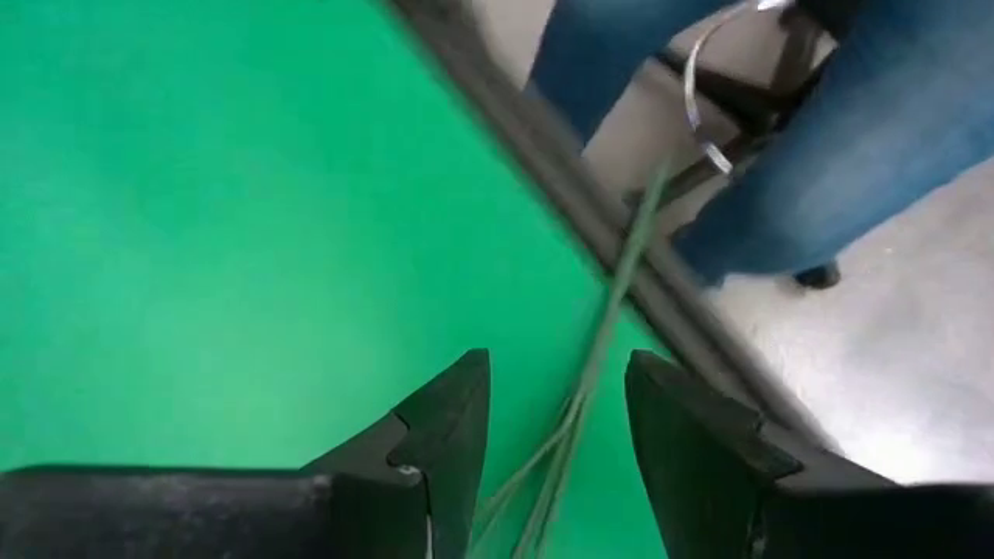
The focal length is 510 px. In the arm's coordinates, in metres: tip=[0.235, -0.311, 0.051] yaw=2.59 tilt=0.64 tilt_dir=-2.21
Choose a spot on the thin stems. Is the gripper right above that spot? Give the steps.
Thin stems: at (587, 381)
Spot straight below the gripper: (521, 394)
Offset right in the picture ≈ 0.021 m
Offset up in the picture ≈ 0.004 m
Picture right, in the arm's axes = (cos(yaw), sin(yaw)) = (cos(2.59), sin(2.59)) = (-0.852, 0.524)
Picture up, in the arm's axes = (-sin(yaw), cos(yaw)) = (-0.524, -0.852)
Move = offset right × picture right + offset up × picture up = 0.021 × (-0.852, 0.524) + 0.004 × (-0.524, -0.852) = (-0.020, 0.008) m
Target = tip + move = (0.235, -0.311) + (-0.020, 0.008) = (0.215, -0.303) m
Distance to move = √((-0.020)² + 0.008²) = 0.022 m
Lined up (within 0.02 m)? 0.022 ≥ 0.02, so no
